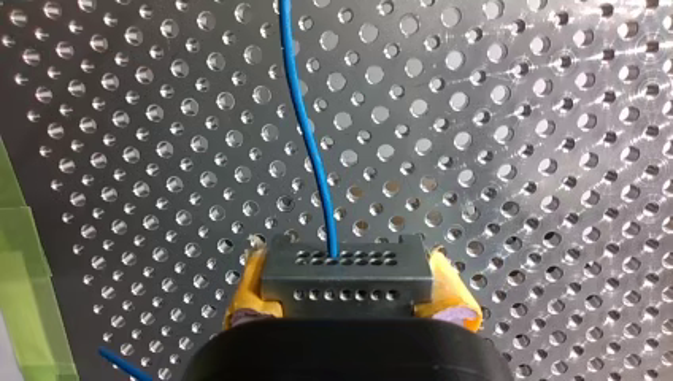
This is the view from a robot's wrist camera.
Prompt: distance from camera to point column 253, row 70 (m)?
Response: Roughly 0.248 m.

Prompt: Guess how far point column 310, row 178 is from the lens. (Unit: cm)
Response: Roughly 26.2 cm.

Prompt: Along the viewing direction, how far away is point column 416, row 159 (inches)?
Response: Roughly 10.0 in.

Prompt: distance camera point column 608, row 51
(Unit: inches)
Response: Roughly 9.2 in.

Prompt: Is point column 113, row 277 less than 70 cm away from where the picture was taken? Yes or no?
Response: Yes.

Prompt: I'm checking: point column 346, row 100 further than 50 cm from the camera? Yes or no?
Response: No.

